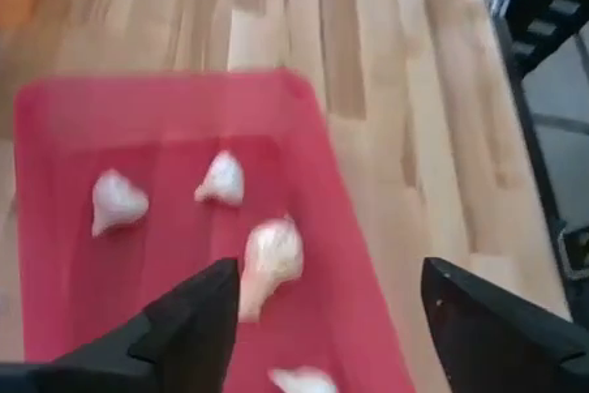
[request] Operator question: is the stray garlic bulb at pixel column 223, row 184 to the gripper's left in this view?
a. No b. Yes
[reply] b
[request] What's the approach distance from the fingertips to the stray garlic bulb at pixel column 223, row 184?
a. 0.834 metres b. 0.194 metres c. 0.402 metres
[reply] b
